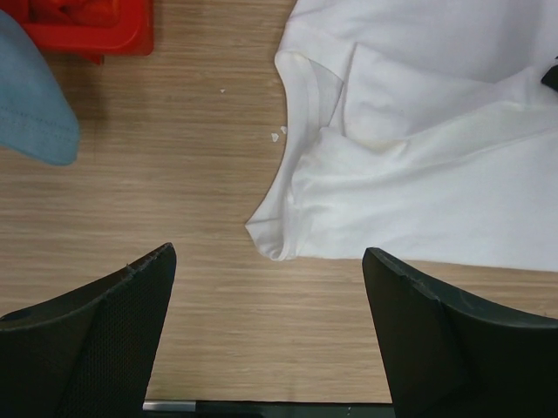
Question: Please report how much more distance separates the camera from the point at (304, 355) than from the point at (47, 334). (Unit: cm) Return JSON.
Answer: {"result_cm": 27.0}

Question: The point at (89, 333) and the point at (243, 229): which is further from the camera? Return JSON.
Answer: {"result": "point at (243, 229)"}

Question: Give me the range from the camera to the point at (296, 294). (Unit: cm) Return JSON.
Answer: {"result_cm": 32.4}

